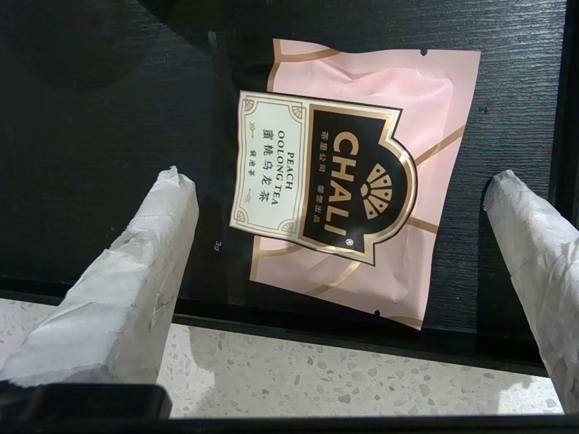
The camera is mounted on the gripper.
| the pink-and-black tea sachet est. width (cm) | 9 |
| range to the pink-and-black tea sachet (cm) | 13 |
